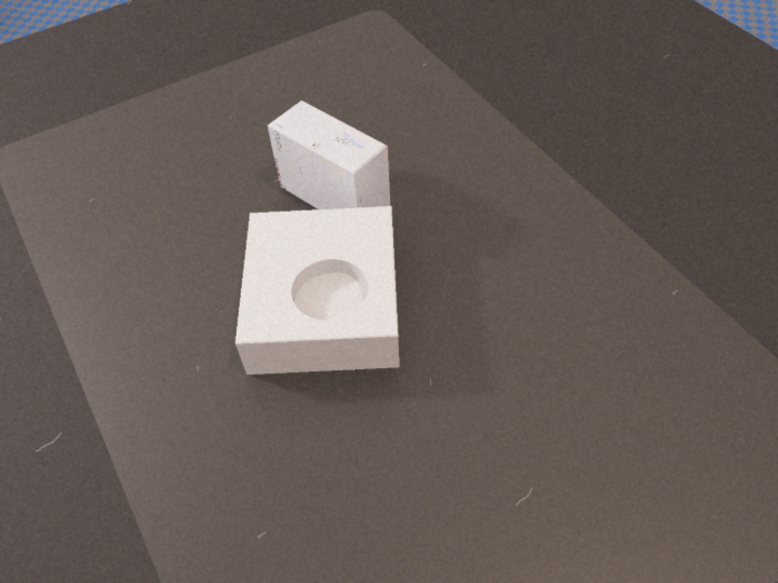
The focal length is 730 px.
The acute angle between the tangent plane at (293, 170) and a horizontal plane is 90°.
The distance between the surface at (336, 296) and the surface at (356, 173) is 57 mm.
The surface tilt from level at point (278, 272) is 0°.
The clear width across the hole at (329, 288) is 33 mm.
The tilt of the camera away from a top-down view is 38°.
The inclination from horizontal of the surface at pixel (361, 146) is 0°.
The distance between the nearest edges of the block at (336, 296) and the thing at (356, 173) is 4 mm.
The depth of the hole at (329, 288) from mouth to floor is 9 mm.
